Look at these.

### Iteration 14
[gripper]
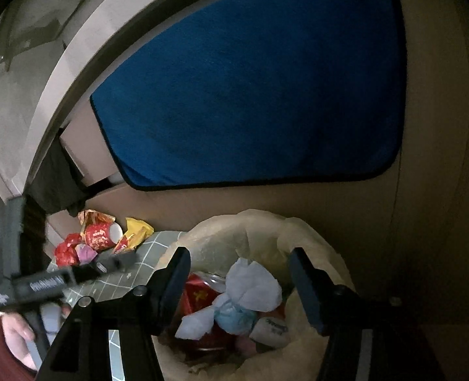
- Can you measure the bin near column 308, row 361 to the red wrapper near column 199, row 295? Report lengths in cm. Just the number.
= 14.3
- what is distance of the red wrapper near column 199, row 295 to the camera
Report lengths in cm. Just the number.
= 20.5
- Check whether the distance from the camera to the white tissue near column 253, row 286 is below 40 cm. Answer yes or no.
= yes

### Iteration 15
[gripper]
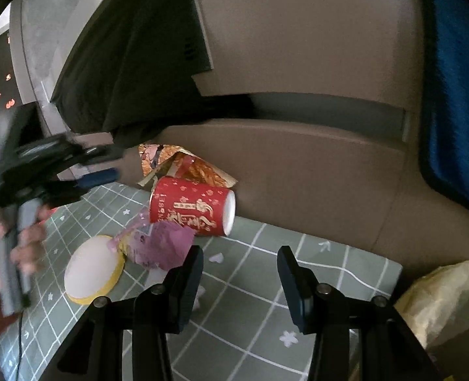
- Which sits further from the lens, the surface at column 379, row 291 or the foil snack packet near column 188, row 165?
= foil snack packet near column 188, row 165
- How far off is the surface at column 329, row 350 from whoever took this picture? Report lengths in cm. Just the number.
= 4.1
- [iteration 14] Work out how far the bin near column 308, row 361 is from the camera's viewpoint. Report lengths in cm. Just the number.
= 9.8
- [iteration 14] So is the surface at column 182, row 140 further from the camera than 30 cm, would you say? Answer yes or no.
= no
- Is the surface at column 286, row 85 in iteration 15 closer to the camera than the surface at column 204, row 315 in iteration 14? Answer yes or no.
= yes
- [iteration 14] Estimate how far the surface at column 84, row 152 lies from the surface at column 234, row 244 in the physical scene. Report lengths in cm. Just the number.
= 31.2
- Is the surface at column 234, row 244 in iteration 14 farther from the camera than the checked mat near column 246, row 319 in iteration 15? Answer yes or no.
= yes
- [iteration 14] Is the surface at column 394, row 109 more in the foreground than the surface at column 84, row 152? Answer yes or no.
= yes
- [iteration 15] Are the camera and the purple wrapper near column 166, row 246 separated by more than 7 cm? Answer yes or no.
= yes
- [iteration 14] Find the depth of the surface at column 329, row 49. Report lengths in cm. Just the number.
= 12.3
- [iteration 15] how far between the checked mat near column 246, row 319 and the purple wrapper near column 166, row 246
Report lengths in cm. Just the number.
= 9.5
